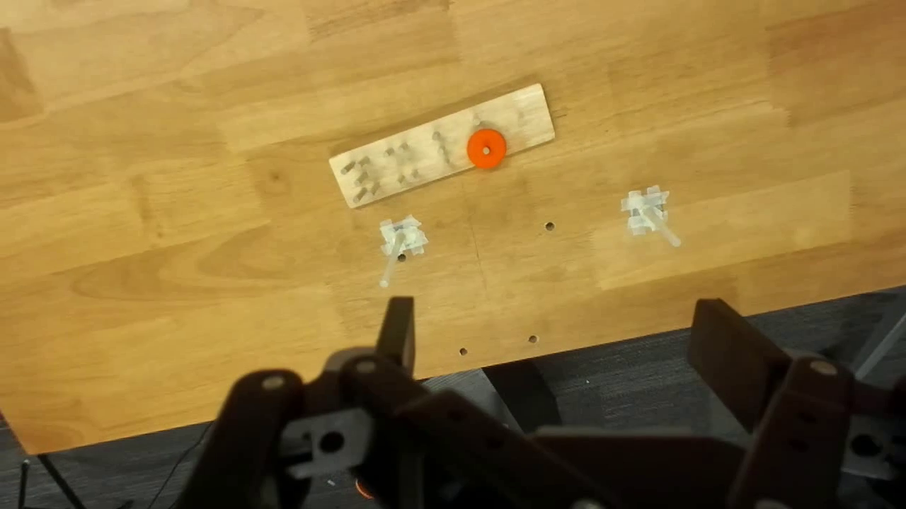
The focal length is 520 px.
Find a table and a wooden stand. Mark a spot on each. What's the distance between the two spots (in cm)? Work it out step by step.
Table: pixel (213, 234), depth: about 54.5 cm
Wooden stand: pixel (425, 153), depth: about 50.4 cm
Gap across the image: about 23.8 cm
Depth gap = 54.5 - 50.4 = 4.1 cm
Straight-line distance = sqrt(gap across the image^2 + depth gap^2) = sqrt(23.8^2 + 4.1^2) = 24.2 cm
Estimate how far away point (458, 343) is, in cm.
59.3
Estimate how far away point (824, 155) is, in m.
0.52
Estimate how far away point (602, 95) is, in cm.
49.7
